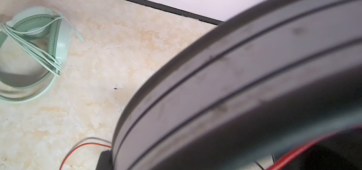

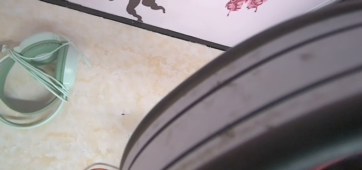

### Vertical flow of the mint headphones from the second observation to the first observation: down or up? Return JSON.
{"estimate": "up"}

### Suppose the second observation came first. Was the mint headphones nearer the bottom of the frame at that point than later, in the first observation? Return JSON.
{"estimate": "yes"}

